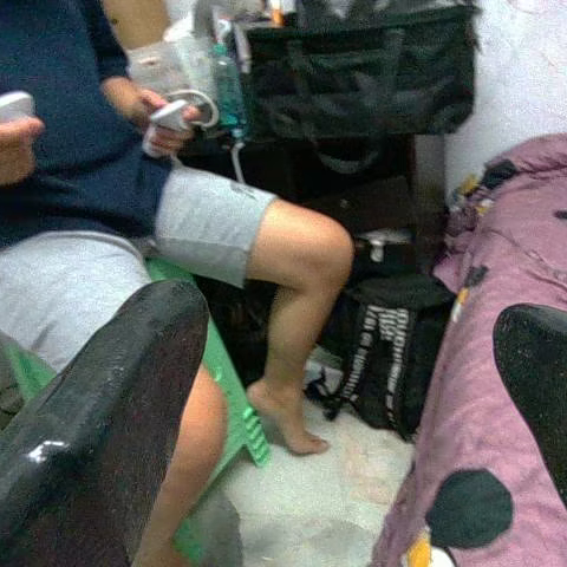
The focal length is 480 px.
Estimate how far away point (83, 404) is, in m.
0.060
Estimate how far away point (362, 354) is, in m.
1.078
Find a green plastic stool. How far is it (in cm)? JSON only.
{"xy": [31, 372], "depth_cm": 82.0}
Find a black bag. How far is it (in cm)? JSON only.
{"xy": [377, 77], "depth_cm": 87.6}
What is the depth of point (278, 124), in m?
0.973
